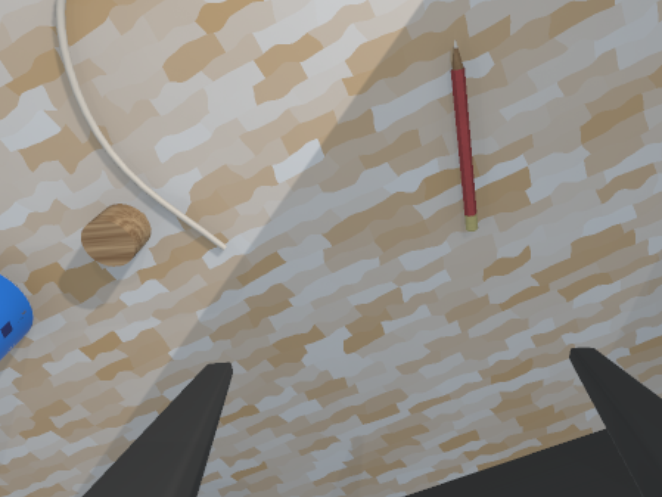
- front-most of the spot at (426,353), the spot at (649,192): The spot at (649,192).
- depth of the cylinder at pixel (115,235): 31.3 centimetres.
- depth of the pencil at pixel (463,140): 28.7 centimetres.
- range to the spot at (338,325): 36.3 centimetres.
